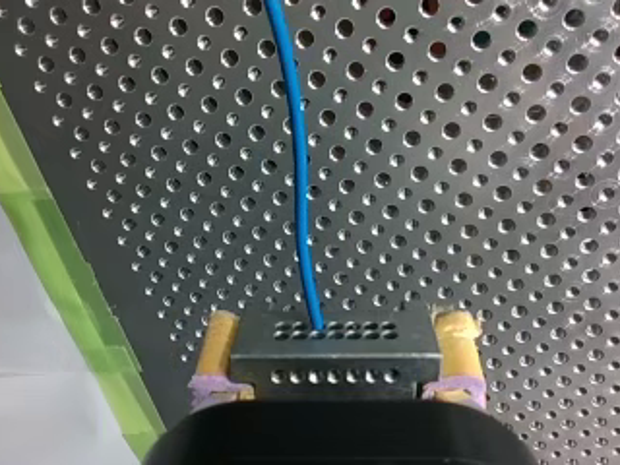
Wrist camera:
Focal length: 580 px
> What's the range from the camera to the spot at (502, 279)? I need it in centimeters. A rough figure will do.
33 centimeters.
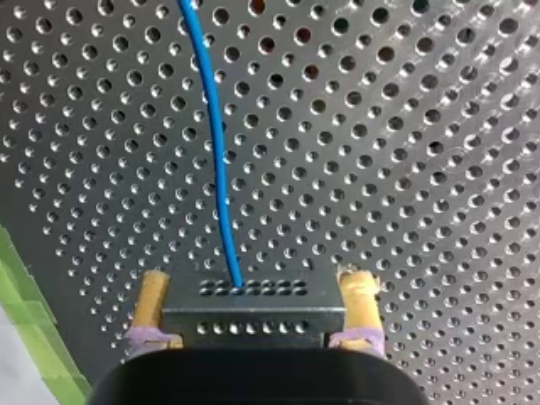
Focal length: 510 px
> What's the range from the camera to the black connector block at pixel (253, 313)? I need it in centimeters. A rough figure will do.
12 centimeters.
